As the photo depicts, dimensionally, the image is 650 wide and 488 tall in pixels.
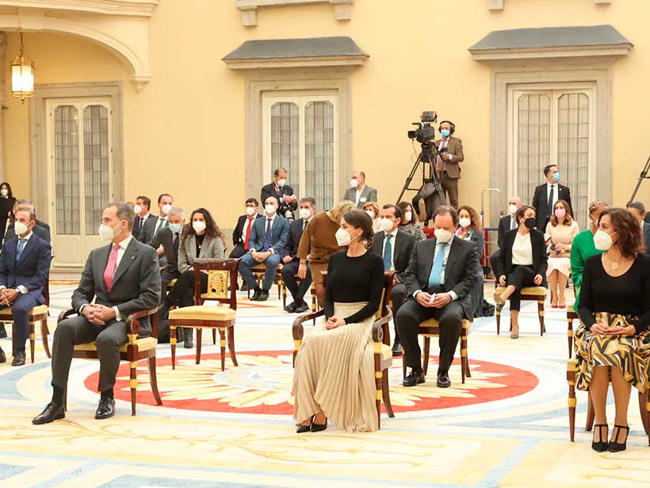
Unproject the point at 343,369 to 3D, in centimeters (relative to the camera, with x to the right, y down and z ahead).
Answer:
(10, 69, 631)

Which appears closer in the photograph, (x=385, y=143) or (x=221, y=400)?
(x=221, y=400)

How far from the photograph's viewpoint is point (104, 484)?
5130 mm

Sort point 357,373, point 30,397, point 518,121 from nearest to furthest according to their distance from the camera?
1. point 357,373
2. point 30,397
3. point 518,121

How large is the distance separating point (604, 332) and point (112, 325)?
2.90 m

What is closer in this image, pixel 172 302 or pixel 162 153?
pixel 172 302

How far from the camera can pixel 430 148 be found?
15.0 metres

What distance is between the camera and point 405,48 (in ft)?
52.1

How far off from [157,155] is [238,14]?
246 centimetres

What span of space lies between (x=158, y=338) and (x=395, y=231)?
2302 millimetres

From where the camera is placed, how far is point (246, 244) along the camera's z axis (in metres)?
14.0

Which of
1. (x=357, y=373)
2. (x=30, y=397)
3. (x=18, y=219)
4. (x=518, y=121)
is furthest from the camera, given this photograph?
(x=518, y=121)

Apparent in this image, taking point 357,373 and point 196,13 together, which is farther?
point 196,13

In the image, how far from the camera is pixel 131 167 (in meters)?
17.6

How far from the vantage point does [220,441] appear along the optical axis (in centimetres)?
601

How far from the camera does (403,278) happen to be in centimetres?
922

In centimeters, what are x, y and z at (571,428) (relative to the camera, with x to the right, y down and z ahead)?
(127, 95, 587)

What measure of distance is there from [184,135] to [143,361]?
28.6 ft

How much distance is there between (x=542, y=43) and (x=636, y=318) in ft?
31.7

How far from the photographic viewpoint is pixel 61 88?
706 inches

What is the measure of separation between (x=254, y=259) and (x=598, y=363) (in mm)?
8192

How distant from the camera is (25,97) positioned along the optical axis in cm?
1776

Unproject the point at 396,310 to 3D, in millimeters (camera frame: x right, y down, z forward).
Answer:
(537, 499, 8562)
